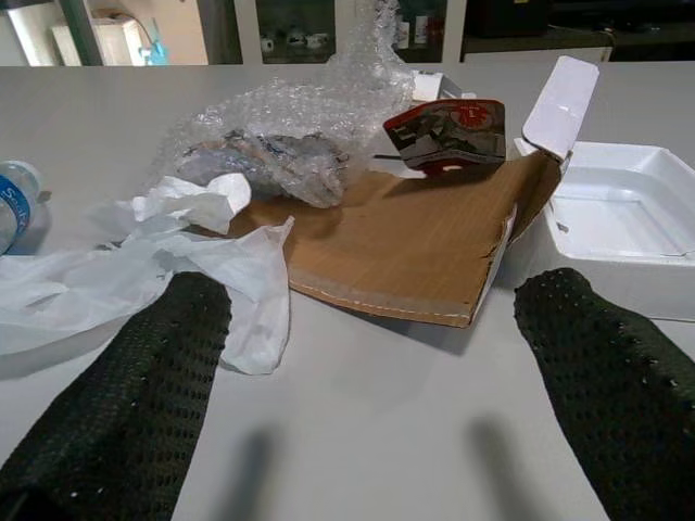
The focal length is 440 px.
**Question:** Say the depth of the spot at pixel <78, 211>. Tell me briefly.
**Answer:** Looks like 28.8 cm.

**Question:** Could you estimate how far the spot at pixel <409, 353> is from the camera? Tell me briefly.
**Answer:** 18.1 cm from the camera.

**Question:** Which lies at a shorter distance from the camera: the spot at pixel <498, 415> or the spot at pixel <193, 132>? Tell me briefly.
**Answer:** It's the spot at pixel <498, 415>.

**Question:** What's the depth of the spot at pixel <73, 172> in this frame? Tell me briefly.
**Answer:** It's 34.2 cm away.

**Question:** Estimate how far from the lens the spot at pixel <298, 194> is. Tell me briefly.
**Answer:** Somewhere near 26.3 cm.

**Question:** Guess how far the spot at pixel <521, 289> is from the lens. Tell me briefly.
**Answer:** Approximately 10.4 cm.

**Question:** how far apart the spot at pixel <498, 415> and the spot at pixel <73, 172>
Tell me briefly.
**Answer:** Roughly 34.7 cm in a straight line.

